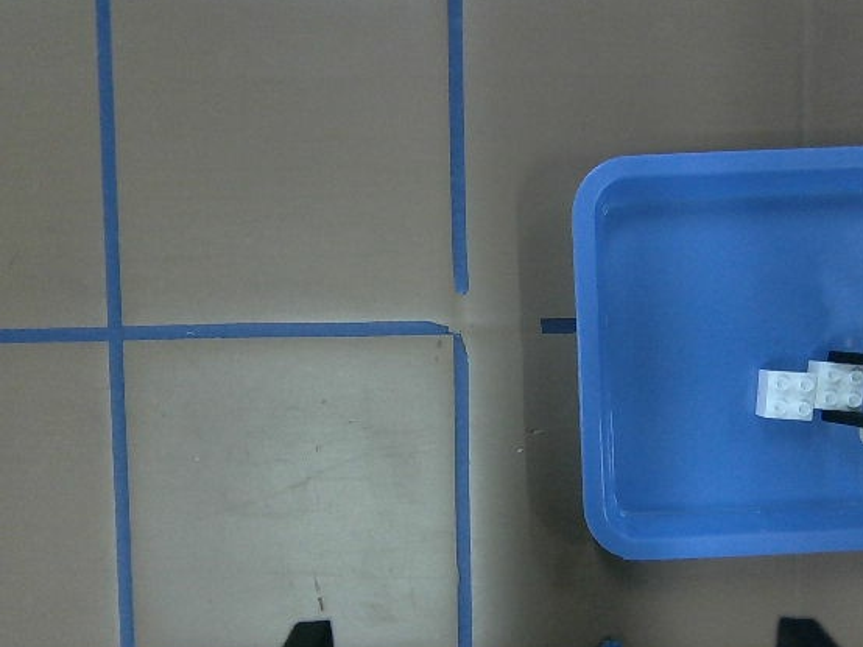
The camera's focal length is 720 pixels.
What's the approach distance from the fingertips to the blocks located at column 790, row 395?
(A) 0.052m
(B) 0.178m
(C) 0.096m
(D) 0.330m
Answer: D
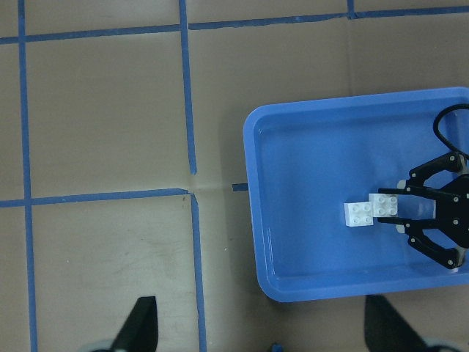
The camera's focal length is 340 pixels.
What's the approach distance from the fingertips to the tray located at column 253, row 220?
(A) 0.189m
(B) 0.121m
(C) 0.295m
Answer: C
